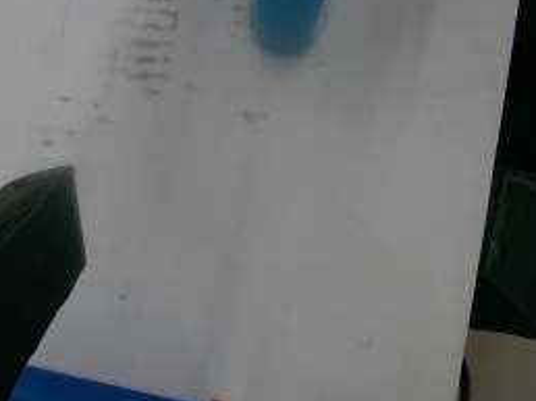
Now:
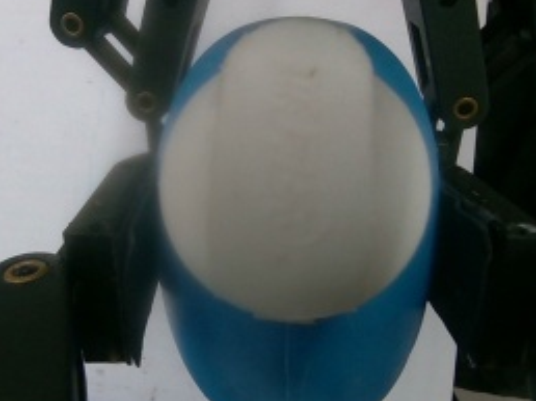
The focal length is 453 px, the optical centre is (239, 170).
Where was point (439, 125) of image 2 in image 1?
moved
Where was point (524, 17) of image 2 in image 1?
moved
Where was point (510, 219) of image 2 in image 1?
on the gripper
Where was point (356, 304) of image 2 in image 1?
out of view
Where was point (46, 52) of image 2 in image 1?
out of view
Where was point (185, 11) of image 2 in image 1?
moved
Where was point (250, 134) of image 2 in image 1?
out of view
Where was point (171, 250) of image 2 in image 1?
out of view
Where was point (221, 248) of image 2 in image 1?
out of view
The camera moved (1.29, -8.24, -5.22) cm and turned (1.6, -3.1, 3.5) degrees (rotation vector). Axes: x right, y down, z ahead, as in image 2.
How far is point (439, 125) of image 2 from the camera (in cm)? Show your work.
In image 1: it moved, so can't triangulate
Estimated depth ~ 10.4 cm
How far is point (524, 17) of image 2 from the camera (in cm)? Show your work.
In image 1: it moved, so can't triangulate
Estimated depth ~ 8.9 cm
